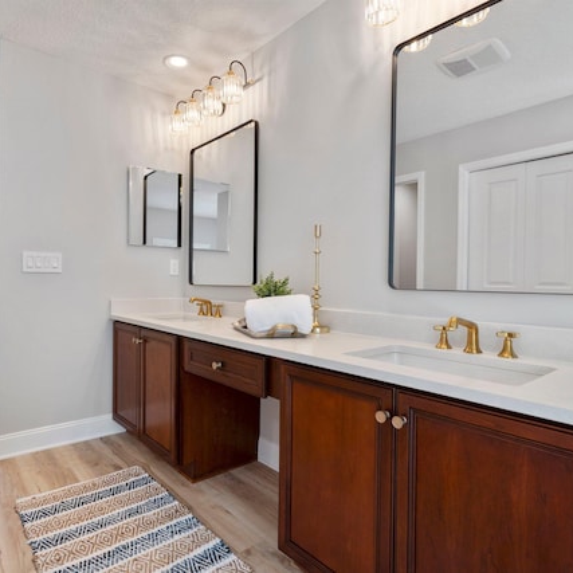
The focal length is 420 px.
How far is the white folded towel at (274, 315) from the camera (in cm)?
170.6
